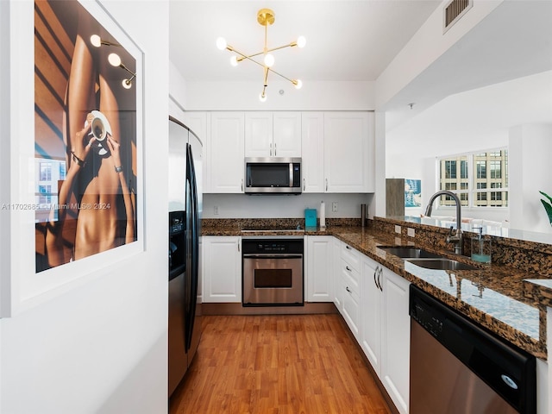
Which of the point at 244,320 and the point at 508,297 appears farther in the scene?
the point at 244,320

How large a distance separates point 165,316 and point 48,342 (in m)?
0.69

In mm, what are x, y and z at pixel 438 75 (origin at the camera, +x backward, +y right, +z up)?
(-2279, 1343, 1086)

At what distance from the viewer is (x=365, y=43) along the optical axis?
8.10 feet

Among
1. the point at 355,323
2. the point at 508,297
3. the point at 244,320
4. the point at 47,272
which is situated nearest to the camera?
the point at 47,272

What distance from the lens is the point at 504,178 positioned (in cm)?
702

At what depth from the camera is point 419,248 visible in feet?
6.77

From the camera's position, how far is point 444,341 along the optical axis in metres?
1.05

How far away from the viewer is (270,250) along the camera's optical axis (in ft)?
9.98

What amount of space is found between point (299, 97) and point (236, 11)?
4.62ft

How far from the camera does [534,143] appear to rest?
5.35 metres

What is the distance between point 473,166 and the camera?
296 inches

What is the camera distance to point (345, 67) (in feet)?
9.68

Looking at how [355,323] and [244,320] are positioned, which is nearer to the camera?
[355,323]

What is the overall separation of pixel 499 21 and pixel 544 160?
5.50m

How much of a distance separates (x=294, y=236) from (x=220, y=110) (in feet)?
5.70

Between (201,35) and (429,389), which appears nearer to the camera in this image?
(429,389)

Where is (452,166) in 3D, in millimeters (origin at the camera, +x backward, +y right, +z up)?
(-8102, 5177, 1203)

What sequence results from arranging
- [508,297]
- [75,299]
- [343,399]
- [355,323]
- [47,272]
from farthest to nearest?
[355,323] → [343,399] → [508,297] → [75,299] → [47,272]

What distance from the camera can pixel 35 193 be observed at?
0.51 meters

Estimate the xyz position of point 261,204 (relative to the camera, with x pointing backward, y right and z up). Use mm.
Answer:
(-3656, -189, 29)

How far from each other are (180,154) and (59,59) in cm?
114

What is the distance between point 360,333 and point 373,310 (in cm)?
37
